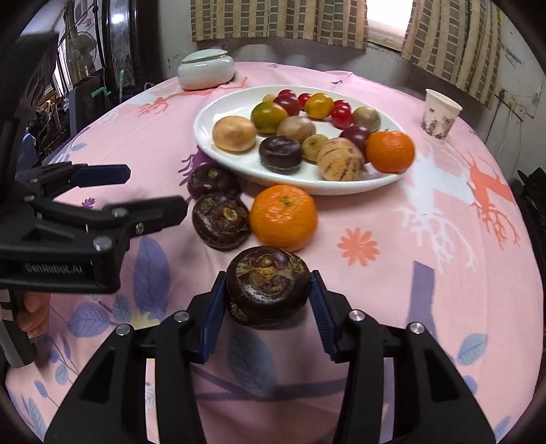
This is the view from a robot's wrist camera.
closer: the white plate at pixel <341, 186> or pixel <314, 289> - pixel <314, 289>
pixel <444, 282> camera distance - 123 mm
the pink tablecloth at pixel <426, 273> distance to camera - 131 mm
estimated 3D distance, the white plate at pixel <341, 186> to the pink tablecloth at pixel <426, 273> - 101 mm
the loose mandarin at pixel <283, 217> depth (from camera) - 128 mm
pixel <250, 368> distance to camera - 101 mm
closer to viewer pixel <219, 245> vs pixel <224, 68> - pixel <219, 245>
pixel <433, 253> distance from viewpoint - 140 mm
